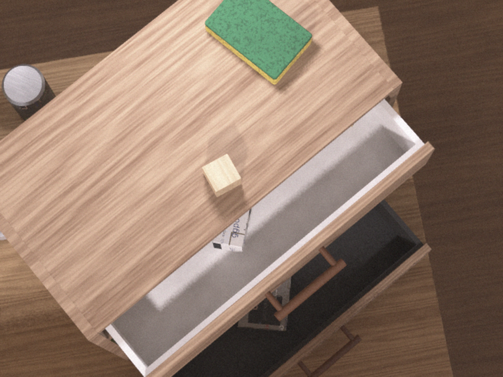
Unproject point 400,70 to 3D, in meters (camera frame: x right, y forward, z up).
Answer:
(0.330, 2.726, 0.262)

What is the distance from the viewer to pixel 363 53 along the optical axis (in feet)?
4.759

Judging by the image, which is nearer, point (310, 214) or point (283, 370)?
point (310, 214)

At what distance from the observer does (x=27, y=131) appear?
56.56 inches

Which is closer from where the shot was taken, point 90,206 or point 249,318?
point 90,206

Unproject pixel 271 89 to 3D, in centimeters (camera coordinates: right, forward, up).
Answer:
(2.4, 144.4, 11.6)

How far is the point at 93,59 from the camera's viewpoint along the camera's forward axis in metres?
1.999

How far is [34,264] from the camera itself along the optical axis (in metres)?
1.406

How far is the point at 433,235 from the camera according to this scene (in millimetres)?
2654

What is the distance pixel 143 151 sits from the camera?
4.694 ft

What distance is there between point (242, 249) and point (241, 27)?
266mm

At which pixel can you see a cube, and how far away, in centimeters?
(222, 175), 139.1 centimeters

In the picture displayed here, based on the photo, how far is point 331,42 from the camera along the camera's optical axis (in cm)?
145.4

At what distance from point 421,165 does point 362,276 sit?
442 millimetres

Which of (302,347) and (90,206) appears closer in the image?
(90,206)

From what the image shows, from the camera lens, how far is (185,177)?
4.672 ft

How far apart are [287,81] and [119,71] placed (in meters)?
0.199

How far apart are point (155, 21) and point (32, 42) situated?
1.346 meters
